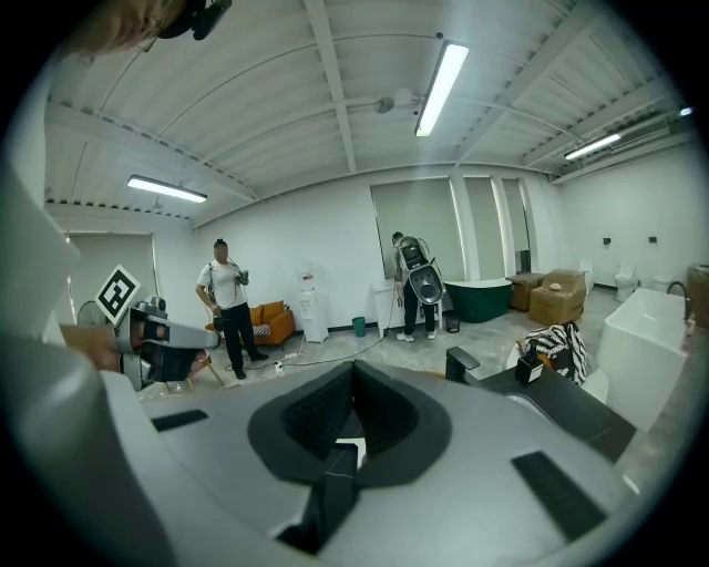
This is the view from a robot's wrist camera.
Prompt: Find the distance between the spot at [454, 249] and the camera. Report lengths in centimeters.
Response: about 262.7 cm

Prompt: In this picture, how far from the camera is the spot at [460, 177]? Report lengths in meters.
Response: about 2.376 m

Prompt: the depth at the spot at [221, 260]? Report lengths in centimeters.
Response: about 161.4 cm

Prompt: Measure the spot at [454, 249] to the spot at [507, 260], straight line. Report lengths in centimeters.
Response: about 116.0 cm

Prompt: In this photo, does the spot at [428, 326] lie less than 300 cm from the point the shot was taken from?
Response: yes

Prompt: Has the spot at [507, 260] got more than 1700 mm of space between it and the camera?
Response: yes

